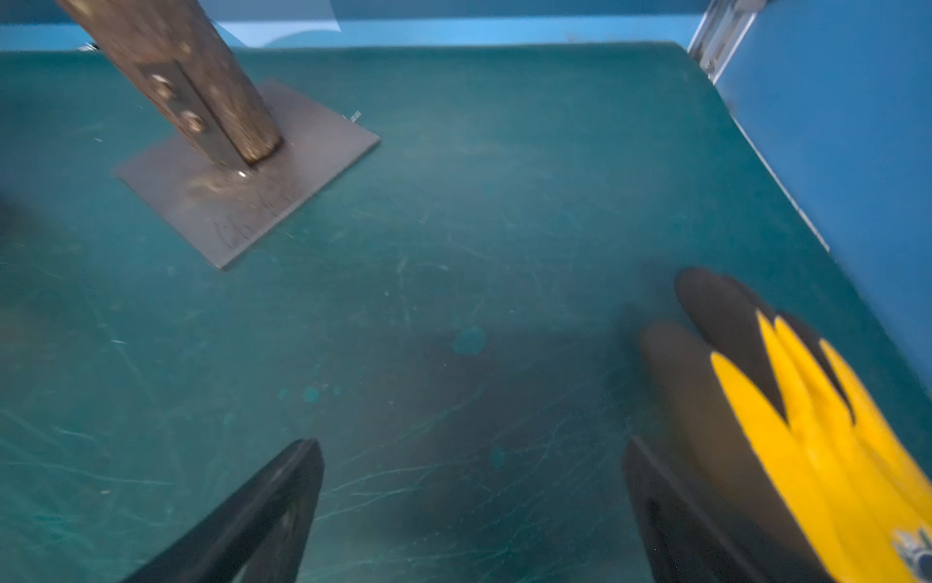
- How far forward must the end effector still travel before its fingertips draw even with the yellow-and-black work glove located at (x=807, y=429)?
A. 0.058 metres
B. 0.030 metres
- B
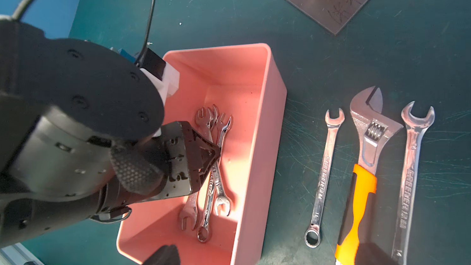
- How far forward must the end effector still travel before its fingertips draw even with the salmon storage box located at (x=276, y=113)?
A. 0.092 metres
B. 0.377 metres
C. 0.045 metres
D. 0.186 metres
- D
